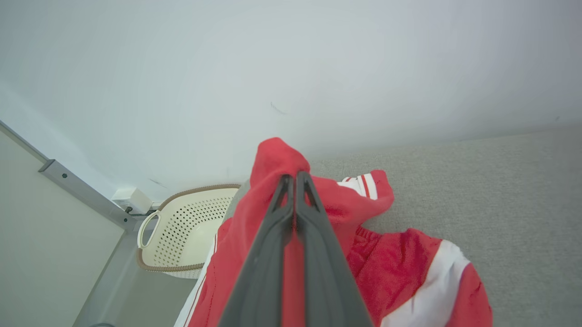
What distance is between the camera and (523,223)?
0.180 metres

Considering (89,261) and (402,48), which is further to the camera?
(89,261)

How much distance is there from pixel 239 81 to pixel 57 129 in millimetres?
446

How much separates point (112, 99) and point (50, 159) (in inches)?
12.78

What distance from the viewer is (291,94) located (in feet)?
1.245

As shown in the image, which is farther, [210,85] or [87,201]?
[87,201]

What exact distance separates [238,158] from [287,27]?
0.273m

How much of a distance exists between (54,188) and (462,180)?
88.0cm

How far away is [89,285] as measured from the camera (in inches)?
24.36

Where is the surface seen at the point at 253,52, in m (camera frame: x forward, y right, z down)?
(0.340, -0.054, -0.159)

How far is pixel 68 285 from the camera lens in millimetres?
570

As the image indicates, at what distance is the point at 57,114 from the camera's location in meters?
0.445

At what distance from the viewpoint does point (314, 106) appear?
392mm

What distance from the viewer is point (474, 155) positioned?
257mm

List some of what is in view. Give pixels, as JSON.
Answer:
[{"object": "perforated cream basket", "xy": [191, 227]}]

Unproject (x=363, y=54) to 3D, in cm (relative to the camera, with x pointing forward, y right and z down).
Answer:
(33.0, 11.2, -15.2)

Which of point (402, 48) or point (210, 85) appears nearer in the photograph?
point (402, 48)

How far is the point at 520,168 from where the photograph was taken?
226 mm
